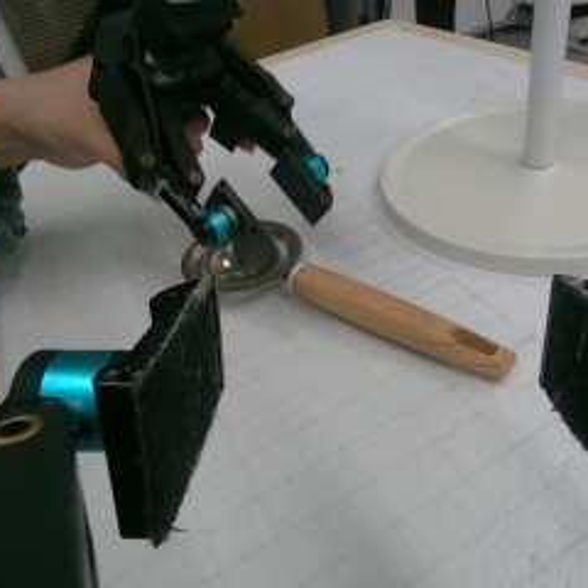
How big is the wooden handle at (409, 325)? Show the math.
Physical size ~ 12.0 cm
Endpoints: (291, 272), (508, 369)
Size in pixels = sqrt((508 - 291)**2 + (369 - 272)**2) = 238 px
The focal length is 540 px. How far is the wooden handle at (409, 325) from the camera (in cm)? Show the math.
Distance from the camera = focal length * physical size / size in pixels = 540 * 12.0 / 238 = 27.2 cm
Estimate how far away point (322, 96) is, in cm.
54.0
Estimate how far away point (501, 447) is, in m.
0.21
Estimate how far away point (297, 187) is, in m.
0.28
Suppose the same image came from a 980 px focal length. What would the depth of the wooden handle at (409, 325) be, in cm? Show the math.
Distance from the camera = focal length * physical size / size in pixels = 980 * 12.0 / 238 = 49.4 cm
